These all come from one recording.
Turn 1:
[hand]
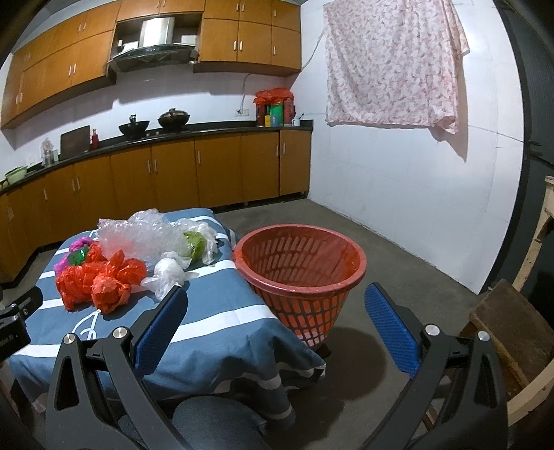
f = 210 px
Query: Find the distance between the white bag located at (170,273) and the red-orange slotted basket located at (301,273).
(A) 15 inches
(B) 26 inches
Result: A
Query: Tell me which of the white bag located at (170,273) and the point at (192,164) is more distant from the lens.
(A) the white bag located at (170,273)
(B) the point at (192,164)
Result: B
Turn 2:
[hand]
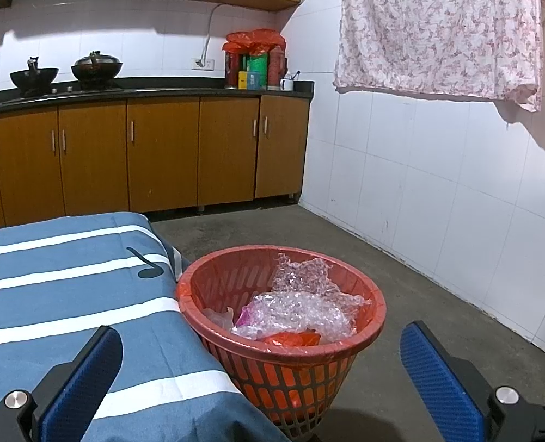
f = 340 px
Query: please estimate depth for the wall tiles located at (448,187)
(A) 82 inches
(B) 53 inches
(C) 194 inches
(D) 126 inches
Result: B
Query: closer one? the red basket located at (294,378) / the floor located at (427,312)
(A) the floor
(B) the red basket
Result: B
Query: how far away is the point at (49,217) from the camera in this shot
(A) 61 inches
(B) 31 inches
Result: A
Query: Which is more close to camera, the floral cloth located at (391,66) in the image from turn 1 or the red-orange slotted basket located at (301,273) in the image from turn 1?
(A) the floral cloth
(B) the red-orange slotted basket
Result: B
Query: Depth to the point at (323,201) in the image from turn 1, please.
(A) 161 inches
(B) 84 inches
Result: B
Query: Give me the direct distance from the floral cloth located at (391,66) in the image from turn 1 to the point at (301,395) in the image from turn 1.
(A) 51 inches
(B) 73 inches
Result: B
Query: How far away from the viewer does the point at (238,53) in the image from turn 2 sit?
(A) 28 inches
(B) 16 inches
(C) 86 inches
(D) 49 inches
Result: C
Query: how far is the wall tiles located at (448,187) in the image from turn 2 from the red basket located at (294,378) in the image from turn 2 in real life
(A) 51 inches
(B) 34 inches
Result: A
